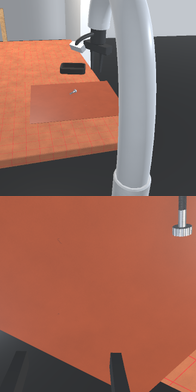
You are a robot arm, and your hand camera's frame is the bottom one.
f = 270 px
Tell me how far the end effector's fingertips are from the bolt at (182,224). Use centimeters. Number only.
13.7
